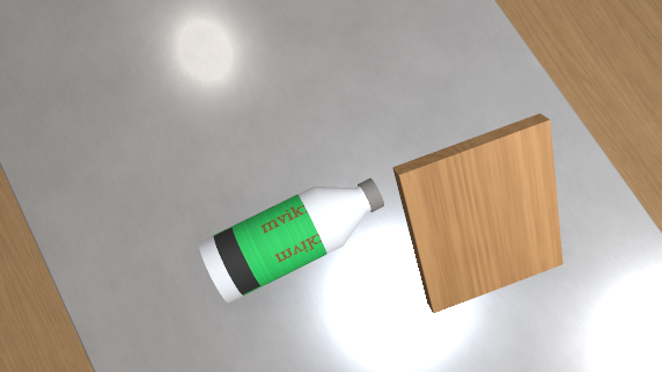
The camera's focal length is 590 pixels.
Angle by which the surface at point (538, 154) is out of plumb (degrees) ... 46
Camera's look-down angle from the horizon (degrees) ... 75
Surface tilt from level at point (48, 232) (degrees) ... 0
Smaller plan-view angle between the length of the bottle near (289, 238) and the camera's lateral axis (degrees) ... 27
